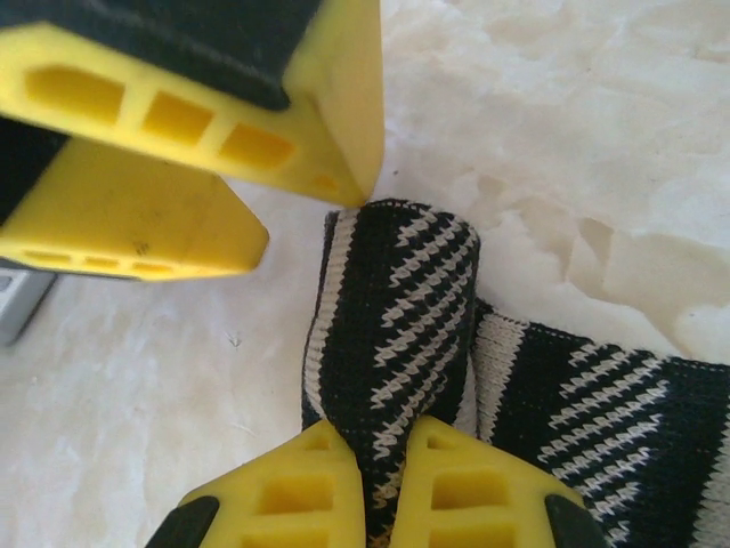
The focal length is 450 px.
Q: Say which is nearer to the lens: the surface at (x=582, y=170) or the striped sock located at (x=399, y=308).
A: striped sock located at (x=399, y=308)
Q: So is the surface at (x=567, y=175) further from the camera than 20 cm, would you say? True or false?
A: False.
